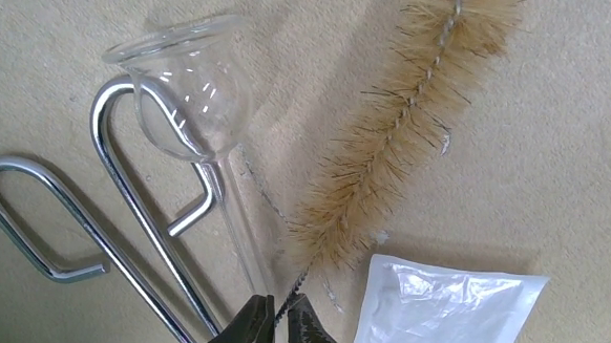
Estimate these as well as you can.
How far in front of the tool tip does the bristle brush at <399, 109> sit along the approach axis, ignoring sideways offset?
about 1.3 in
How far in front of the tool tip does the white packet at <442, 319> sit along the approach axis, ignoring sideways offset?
about 0.2 in
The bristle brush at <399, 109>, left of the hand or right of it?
right
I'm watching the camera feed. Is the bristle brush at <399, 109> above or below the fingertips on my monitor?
above
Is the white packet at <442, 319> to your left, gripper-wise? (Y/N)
N
